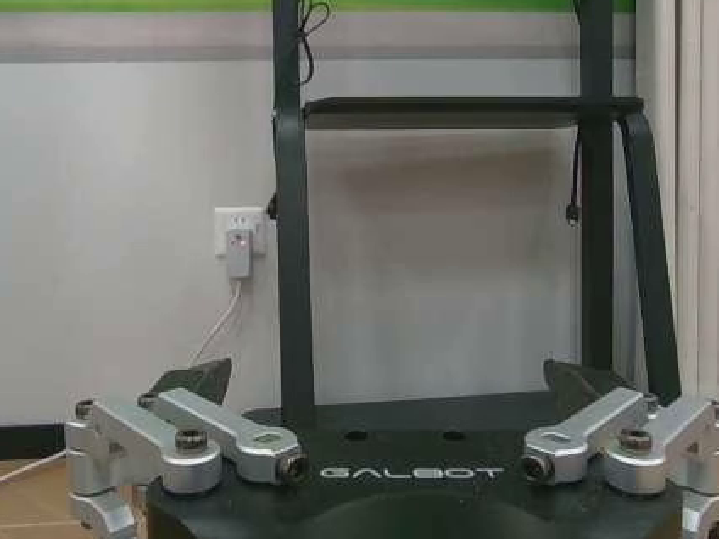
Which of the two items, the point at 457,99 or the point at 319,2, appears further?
the point at 319,2

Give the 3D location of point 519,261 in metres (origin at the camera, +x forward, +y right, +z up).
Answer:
(1.222, 0.294, 0.015)

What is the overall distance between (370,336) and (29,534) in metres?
0.603

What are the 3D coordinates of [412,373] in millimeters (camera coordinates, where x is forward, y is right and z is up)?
(1230, 97, -189)

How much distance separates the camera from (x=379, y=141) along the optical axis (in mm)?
1164

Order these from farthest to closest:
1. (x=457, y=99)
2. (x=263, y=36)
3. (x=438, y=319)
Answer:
(x=438, y=319) > (x=263, y=36) > (x=457, y=99)

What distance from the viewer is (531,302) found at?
48.67 inches

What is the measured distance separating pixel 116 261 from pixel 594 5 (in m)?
0.914

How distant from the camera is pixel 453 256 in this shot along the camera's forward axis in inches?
47.53

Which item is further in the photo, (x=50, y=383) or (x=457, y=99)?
(x=50, y=383)

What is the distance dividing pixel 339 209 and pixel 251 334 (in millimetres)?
272

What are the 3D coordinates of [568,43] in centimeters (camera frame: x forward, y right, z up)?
(117.2, 37.9, 41.0)

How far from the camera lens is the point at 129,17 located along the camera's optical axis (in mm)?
1091

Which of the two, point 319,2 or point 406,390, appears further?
point 406,390

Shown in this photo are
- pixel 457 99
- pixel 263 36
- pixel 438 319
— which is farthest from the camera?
pixel 438 319

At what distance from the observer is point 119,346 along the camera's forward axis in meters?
1.169

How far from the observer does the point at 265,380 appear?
1203 millimetres

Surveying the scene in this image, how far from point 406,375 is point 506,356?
0.190m

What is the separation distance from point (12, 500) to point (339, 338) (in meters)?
0.573

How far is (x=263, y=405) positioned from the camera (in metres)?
1.208

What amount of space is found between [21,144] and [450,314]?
2.637ft

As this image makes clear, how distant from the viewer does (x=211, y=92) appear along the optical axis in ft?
3.682

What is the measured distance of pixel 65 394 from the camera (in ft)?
3.827
